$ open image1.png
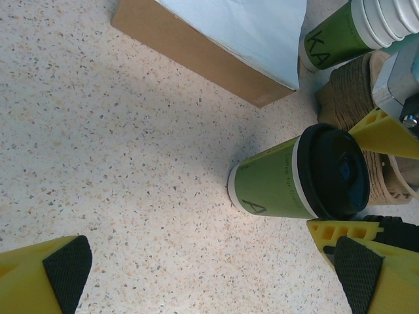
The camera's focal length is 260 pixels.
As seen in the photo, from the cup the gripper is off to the left.
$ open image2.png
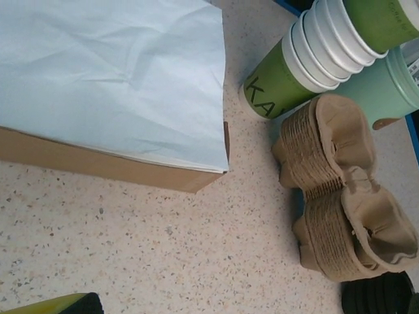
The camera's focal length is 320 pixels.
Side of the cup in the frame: right.
